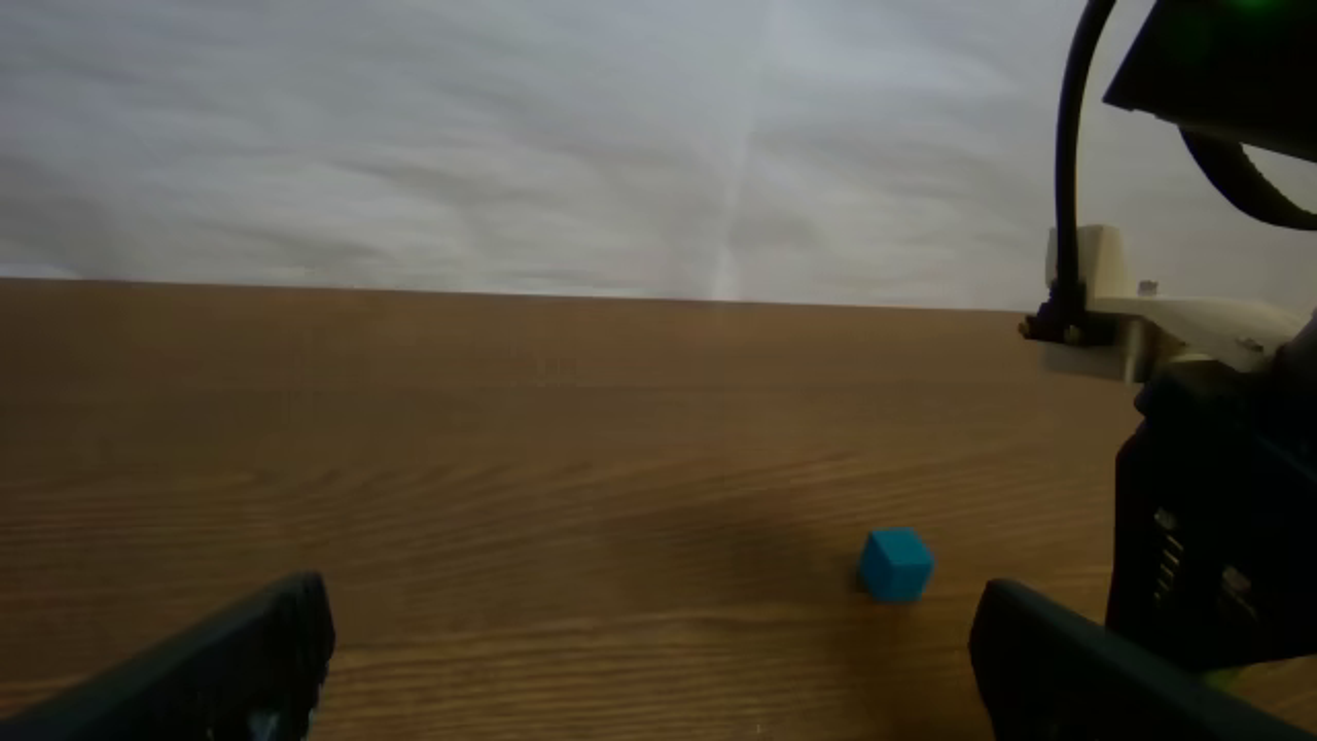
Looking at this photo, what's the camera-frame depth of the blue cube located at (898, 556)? roughly 35.4 centimeters
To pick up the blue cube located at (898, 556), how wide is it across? roughly 3.7 centimeters
